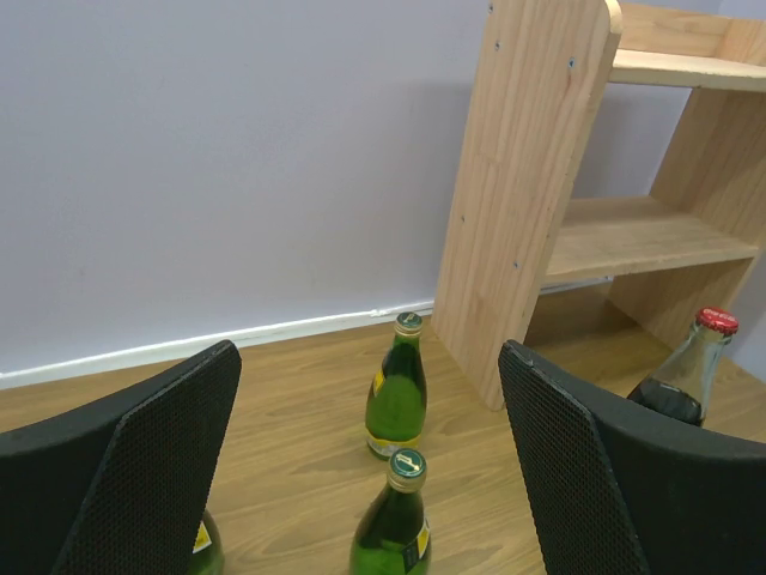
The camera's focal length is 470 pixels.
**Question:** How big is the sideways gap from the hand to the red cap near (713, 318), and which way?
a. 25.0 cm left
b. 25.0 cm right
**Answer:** b. 25.0 cm right

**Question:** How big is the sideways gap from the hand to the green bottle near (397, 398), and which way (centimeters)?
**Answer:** 1.9 cm right

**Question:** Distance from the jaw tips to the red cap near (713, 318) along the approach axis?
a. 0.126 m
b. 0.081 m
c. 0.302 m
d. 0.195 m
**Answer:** a. 0.126 m

